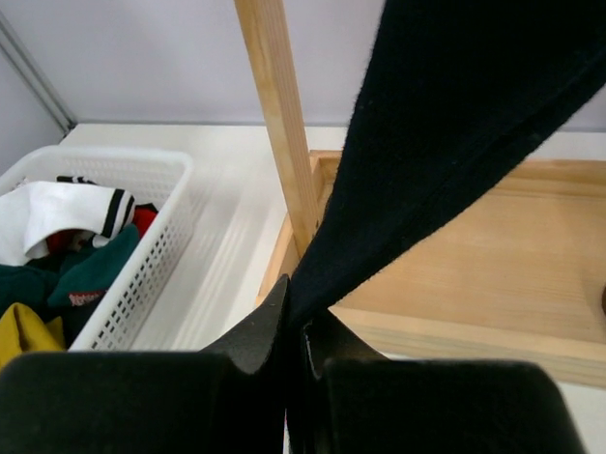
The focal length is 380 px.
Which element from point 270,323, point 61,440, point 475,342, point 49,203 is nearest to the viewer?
point 61,440

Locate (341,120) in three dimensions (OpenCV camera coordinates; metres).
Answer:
(0.065, -0.178, 0.634)

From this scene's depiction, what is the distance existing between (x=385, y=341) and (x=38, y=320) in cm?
32.4

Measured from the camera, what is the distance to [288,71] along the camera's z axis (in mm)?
297

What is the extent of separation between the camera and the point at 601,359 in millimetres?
281

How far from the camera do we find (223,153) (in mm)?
614

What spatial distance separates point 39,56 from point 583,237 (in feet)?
2.950

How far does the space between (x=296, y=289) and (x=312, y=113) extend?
1.853ft

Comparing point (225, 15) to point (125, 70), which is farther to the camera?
point (125, 70)

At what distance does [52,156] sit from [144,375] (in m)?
0.575

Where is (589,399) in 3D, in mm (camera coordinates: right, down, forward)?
(236, 142, 308)

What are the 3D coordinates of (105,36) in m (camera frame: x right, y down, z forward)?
(-0.328, -0.318, 0.626)

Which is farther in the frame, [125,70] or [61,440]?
[125,70]

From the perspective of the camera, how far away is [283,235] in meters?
0.408

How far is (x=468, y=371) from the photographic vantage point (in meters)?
0.034

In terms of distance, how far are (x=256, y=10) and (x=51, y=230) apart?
0.304 metres

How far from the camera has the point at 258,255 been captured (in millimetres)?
464

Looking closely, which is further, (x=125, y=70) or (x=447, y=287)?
(x=125, y=70)

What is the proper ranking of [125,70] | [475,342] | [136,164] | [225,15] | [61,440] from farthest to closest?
1. [125,70]
2. [225,15]
3. [136,164]
4. [475,342]
5. [61,440]

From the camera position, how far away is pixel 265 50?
0.259 metres

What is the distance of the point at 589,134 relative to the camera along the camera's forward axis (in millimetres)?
513

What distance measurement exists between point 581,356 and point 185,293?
386 millimetres

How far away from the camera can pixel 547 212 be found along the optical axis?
431mm
